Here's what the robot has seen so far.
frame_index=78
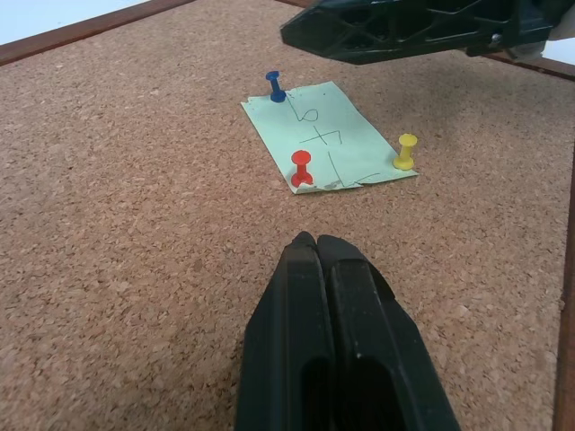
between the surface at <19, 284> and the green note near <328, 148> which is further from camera the green note near <328, 148>
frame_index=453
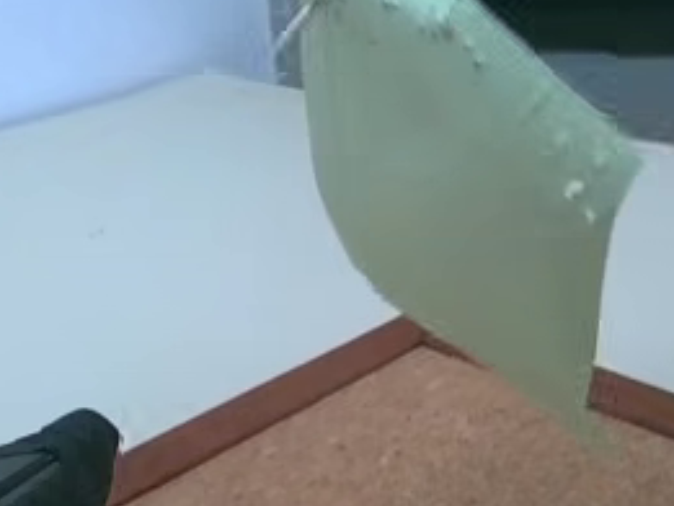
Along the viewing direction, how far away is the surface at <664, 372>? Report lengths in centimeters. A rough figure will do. 31 cm
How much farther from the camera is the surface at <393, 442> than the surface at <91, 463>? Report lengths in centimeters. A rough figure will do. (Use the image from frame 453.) 17 cm
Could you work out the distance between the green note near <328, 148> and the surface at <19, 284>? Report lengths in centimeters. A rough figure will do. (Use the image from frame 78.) 11 cm
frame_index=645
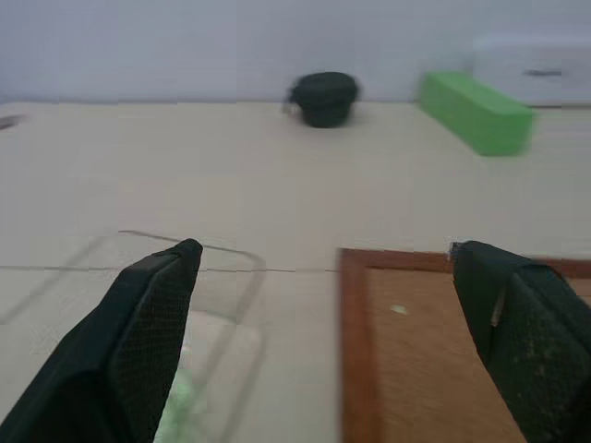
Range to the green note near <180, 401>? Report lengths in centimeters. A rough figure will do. 17 cm
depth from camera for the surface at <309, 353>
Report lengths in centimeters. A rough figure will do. 20 cm
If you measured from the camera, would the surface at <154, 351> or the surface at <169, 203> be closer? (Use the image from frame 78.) the surface at <154, 351>
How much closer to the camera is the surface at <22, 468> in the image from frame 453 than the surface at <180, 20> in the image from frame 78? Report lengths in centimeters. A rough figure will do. 15 cm
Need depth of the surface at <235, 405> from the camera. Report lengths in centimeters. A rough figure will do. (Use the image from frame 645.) 18 cm
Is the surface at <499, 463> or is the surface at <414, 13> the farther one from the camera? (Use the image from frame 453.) the surface at <499, 463>
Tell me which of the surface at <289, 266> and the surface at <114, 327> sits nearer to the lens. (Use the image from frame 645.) the surface at <114, 327>
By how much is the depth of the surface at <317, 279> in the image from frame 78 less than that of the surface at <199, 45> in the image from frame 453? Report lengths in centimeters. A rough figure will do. 76 cm
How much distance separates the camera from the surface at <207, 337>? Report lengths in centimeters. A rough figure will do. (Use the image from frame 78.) 9 cm
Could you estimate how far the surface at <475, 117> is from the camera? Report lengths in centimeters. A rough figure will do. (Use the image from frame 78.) 17 cm
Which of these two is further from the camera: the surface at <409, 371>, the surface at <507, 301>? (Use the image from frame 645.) the surface at <409, 371>
